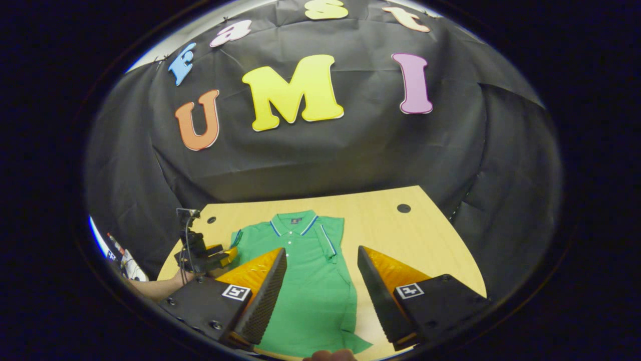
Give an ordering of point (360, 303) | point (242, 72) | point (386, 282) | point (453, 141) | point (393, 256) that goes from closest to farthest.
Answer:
point (386, 282) < point (360, 303) < point (393, 256) < point (242, 72) < point (453, 141)

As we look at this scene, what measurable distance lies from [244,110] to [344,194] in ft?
1.909

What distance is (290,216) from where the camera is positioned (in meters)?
0.598

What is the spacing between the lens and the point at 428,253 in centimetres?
34.8

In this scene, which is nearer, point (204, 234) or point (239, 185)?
point (204, 234)

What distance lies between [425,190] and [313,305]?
72.6 centimetres

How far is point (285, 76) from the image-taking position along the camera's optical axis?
1.479 ft

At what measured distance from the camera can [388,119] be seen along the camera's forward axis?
51.3cm

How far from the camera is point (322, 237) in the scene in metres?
0.468

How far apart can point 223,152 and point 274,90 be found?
1.186 feet

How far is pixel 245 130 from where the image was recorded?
0.552 m

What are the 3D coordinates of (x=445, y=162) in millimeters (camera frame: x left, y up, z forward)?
(-586, 122, 579)

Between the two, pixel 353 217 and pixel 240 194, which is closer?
pixel 353 217

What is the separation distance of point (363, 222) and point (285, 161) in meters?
0.392

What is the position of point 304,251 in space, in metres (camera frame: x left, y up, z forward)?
(0.049, -0.224, 0.439)

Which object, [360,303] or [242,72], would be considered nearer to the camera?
[360,303]

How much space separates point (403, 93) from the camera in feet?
1.466

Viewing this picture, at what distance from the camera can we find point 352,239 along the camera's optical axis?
1.516ft

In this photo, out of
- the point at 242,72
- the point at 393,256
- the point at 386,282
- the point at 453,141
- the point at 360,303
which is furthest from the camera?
the point at 453,141

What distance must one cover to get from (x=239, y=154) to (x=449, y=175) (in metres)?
0.985

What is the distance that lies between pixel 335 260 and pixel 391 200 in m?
0.363

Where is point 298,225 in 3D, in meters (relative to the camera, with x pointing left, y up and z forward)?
(0.081, -0.163, 0.544)

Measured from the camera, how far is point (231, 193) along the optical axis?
0.695 m
